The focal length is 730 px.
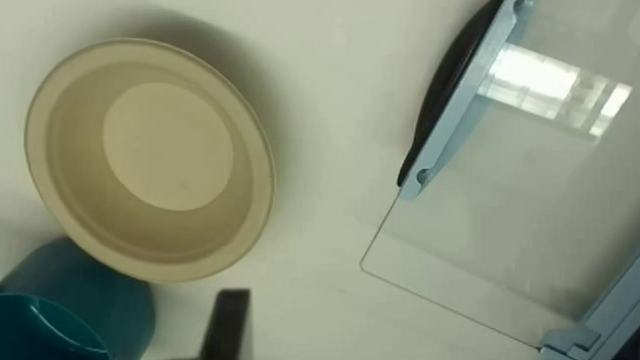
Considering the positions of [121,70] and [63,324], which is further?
[63,324]

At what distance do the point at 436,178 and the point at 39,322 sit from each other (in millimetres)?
311

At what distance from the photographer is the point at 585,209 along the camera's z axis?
0.44 metres

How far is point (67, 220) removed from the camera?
463 millimetres

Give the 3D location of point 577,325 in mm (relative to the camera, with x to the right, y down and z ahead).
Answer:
(151, 86, 428)

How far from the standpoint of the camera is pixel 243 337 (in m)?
0.14

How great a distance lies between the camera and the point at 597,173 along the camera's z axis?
43.0 cm

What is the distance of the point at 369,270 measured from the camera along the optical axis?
1.592 feet

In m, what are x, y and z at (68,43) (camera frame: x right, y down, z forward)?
(-0.156, -0.085, 0.455)

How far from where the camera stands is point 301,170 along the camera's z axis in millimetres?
463

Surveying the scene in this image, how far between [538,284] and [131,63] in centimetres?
28.5

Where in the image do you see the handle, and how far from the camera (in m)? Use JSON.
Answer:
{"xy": [474, 80], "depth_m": 0.370}

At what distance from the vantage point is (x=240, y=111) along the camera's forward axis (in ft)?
1.35

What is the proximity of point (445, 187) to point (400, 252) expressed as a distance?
0.179 feet

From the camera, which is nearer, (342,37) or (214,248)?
(342,37)

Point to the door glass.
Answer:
[509,233]

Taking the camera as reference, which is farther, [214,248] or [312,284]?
[312,284]

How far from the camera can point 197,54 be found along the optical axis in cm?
44.3

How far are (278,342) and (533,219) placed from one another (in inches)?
7.93
